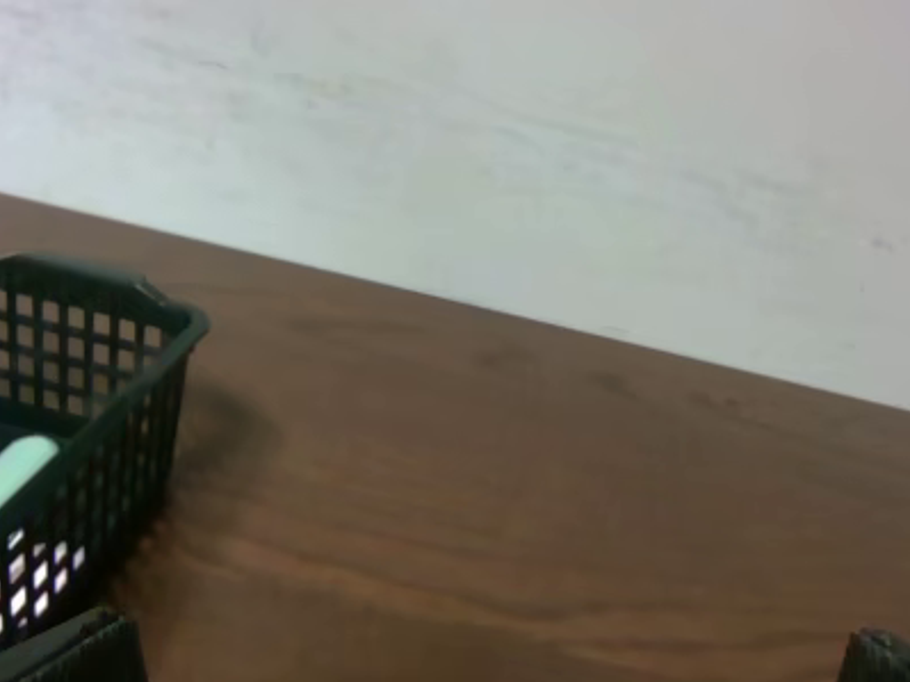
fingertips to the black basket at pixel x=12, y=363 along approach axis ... 24.8 cm
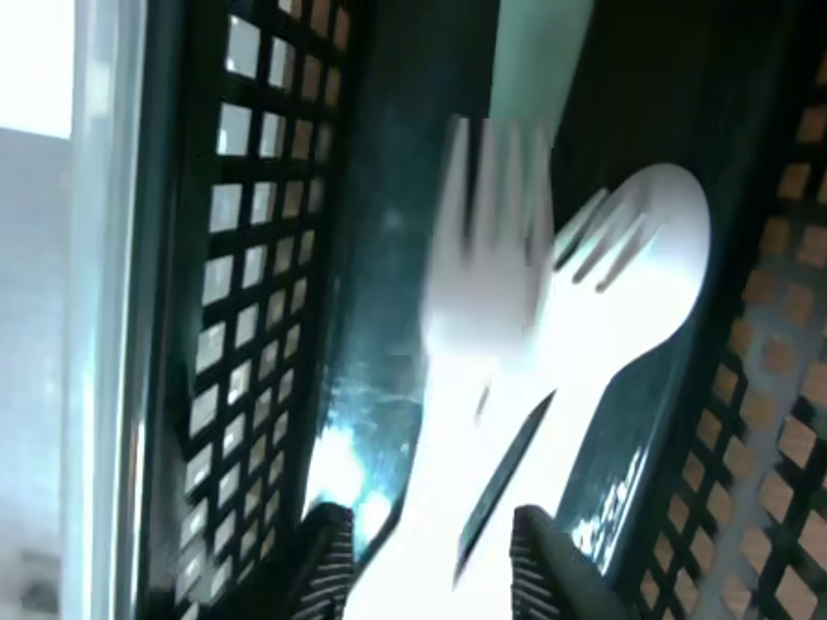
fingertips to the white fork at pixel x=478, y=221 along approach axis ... 7.4 cm
